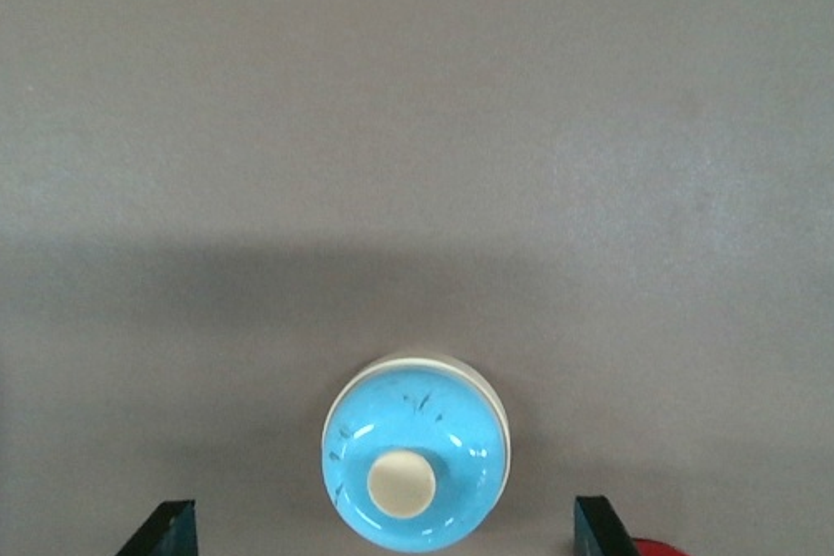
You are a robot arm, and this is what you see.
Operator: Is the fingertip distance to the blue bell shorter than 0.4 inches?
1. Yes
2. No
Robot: 2
